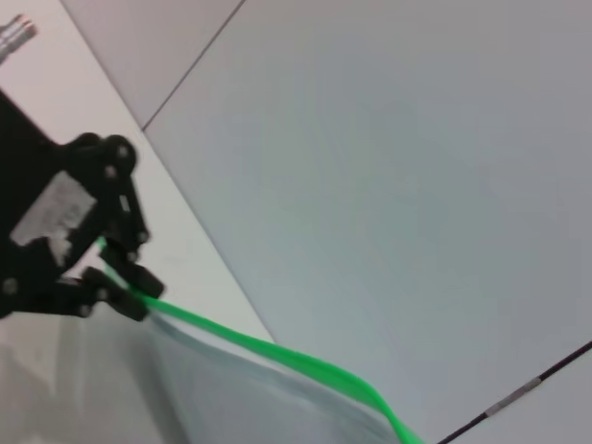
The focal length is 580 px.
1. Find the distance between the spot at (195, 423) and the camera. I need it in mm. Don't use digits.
Three hundred eighty-seven millimetres.
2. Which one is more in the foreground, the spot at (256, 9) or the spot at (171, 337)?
The spot at (171, 337).
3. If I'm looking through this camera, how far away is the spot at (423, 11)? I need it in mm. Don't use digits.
Four hundred fifty-three millimetres.
